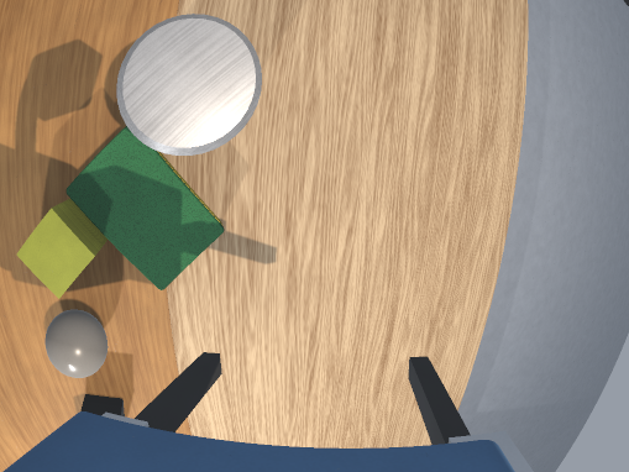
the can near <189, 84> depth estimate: 0.15m
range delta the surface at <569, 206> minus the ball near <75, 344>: 1.29m
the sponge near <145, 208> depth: 0.23m
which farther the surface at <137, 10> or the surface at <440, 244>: The surface at <440, 244>
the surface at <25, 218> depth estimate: 0.22m
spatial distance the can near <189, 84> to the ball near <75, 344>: 0.20m
